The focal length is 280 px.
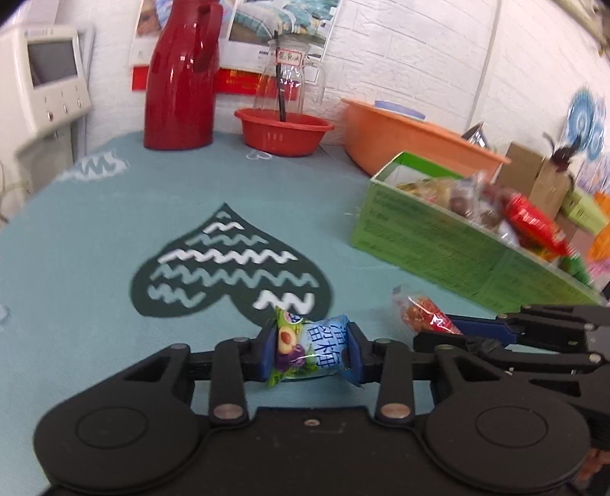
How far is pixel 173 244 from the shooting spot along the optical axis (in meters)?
0.22

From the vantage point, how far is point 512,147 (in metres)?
0.69

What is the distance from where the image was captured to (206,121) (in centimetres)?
43.3

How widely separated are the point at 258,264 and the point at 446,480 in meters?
0.20

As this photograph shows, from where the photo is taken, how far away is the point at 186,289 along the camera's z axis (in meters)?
0.18

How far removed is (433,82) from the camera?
0.56m

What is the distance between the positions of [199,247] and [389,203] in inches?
6.43

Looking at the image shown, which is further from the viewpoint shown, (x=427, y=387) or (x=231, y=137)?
(x=231, y=137)

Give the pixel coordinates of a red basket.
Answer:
(284, 129)

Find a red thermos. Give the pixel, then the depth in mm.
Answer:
(179, 76), 349 mm

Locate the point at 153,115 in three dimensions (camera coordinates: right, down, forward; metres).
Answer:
(-0.269, -0.246, 0.378)

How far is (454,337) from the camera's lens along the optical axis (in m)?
0.14

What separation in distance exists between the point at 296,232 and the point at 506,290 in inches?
8.19

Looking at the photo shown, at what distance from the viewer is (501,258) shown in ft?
0.67

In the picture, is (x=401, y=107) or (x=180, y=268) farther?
(x=401, y=107)

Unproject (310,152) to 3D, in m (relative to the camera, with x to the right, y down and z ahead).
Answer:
(-0.004, -0.196, 0.486)

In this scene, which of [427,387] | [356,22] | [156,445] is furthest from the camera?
[356,22]

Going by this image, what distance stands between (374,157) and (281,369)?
0.40 metres

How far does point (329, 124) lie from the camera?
48.9 cm

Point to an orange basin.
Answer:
[404, 133]
